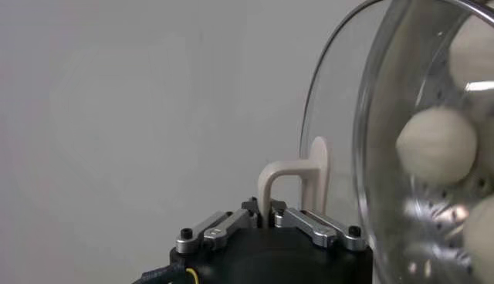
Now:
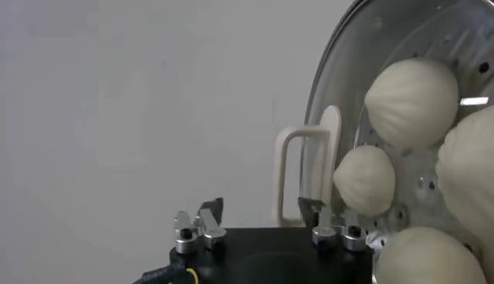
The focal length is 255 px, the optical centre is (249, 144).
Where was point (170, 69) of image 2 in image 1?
[210, 40]
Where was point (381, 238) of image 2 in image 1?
[453, 209]
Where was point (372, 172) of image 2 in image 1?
[448, 134]
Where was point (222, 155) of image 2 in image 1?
[263, 129]
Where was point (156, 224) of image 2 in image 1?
[196, 198]
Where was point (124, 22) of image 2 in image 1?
out of view
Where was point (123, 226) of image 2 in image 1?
[164, 199]
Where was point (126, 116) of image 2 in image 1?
[166, 90]
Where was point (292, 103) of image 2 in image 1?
[338, 74]
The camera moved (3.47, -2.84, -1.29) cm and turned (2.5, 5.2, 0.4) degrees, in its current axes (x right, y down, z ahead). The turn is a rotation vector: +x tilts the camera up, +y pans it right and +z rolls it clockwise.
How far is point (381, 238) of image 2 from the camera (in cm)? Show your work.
Match in image 1: (453, 209)
Lens distortion: small
Without the rotation = (453, 209) rotated by (-2.5, -5.2, -0.4) degrees = (420, 215)
Disparity in x = 420 - 381 = 39 px
Pixels from centre = 420 - 249 = 171 px
Depth = (focal length * move right - pixels from centre * move ahead) / disparity = (255 * 3.47 - 171 * (-1.29)) / 39 = (884.85 - (-220.59)) / 39 = 1105.44 / 39 = 28.3 cm
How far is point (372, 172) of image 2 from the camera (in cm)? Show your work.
Match in image 1: (448, 134)
Lens distortion: small
Without the rotation = (448, 134) rotated by (-2.5, -5.2, -0.4) degrees = (413, 144)
Disparity in x = 413 - 372 = 41 px
Pixels from centre = 413 - 249 = 164 px
Depth = (focal length * move right - pixels from centre * move ahead) / disparity = (255 * 3.47 - 164 * (-1.29)) / 41 = (884.85 - (-211.56)) / 41 = 1096.41 / 41 = 26.7 cm
